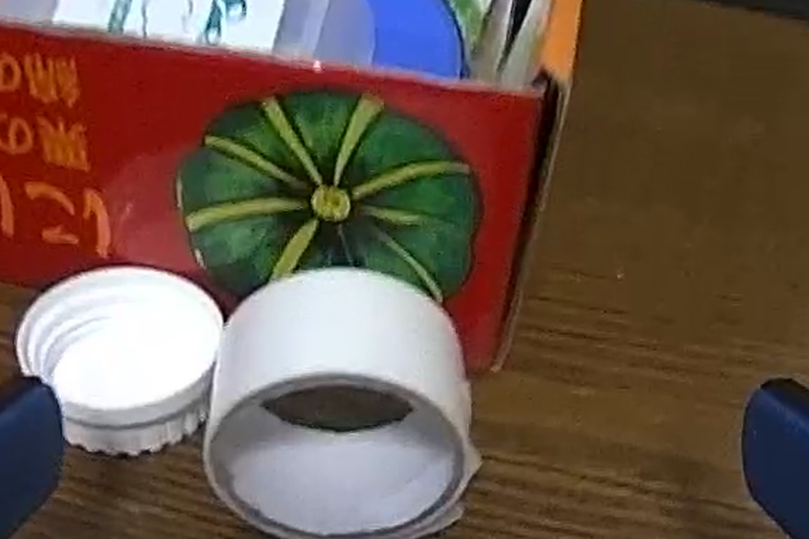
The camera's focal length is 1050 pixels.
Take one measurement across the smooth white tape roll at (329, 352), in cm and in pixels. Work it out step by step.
Physical size ≈ 4.0 cm
Edges: (210, 407), (469, 407)
Apparent size = 469 − 210 = 259 px
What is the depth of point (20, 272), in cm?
22.9
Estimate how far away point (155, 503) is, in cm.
18.5
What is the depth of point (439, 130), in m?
0.187
